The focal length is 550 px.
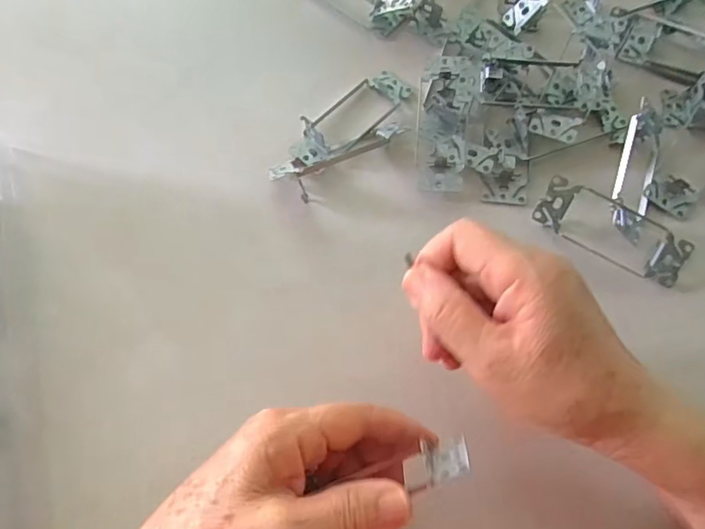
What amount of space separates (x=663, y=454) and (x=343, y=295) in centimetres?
20.0

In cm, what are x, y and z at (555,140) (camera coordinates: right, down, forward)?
(14.6, -8.9, 39.1)

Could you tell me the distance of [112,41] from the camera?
44.4 centimetres

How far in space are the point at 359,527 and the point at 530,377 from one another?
0.104 metres

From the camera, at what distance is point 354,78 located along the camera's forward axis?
1.401ft

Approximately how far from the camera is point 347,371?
35.0 centimetres

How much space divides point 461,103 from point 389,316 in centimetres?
16.8

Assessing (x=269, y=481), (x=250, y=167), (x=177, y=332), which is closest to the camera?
(x=269, y=481)

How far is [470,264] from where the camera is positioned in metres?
0.277

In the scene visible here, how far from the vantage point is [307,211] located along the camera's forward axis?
39.6 cm

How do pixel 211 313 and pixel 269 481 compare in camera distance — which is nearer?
pixel 269 481

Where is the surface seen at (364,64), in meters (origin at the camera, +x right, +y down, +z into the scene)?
(0.010, -0.158, 0.432)

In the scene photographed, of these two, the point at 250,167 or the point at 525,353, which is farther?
the point at 250,167

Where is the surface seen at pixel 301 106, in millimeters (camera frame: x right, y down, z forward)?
(-39, -121, 420)

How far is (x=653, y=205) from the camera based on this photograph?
0.385 meters

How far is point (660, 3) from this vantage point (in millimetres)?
444

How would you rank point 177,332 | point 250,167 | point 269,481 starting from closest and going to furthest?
1. point 269,481
2. point 177,332
3. point 250,167

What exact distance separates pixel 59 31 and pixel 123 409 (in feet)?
1.035

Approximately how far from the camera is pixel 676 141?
1.310ft

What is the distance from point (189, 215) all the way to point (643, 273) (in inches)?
12.49

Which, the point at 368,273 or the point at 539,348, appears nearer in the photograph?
the point at 539,348

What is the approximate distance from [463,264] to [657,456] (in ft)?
0.409

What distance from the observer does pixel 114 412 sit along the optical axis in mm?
345
